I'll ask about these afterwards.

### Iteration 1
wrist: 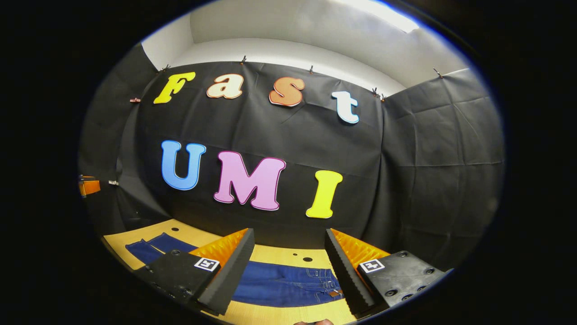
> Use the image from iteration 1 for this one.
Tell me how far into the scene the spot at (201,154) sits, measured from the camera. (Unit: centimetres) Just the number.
66

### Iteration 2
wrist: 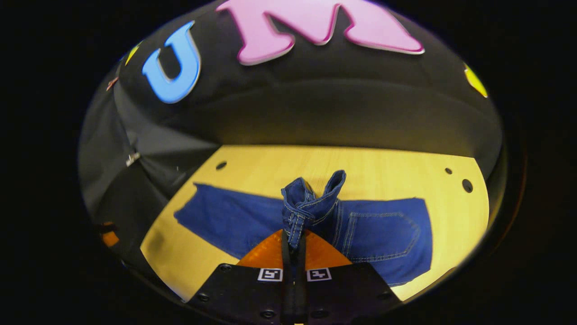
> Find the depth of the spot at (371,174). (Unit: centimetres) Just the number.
39
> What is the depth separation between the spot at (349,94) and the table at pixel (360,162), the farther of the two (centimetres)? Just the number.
17
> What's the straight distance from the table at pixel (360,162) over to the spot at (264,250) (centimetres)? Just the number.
42
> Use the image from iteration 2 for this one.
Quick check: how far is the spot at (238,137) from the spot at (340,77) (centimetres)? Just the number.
42
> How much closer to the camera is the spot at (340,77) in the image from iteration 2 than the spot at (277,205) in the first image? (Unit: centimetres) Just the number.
47
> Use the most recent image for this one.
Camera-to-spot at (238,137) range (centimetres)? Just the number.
52
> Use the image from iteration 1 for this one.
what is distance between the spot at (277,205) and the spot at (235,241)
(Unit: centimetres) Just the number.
61
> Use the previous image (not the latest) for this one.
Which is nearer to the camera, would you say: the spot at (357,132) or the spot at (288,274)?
spot at (288,274)
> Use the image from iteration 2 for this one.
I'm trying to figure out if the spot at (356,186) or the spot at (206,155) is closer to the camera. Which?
spot at (356,186)
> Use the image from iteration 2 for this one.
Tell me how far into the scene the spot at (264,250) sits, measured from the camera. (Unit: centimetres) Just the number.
10
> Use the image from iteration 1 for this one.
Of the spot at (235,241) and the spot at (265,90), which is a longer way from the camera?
spot at (265,90)
